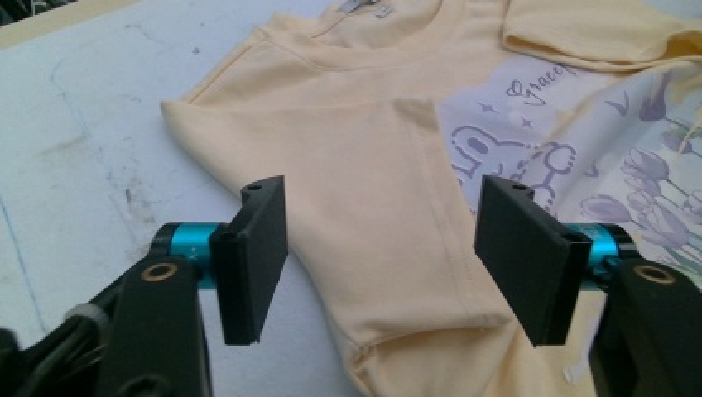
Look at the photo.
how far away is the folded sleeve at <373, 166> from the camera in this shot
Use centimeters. The distance between the lens and the folded sleeve at <373, 166> is 20.1 cm.
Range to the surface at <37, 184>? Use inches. The surface at <37, 184> has a depth from the camera of 8.1 in.
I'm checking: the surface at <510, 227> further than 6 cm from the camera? yes
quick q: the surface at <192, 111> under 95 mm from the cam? no
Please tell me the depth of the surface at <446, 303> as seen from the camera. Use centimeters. Seen from the camera, the surface at <446, 303> lies at a depth of 15.7 cm.
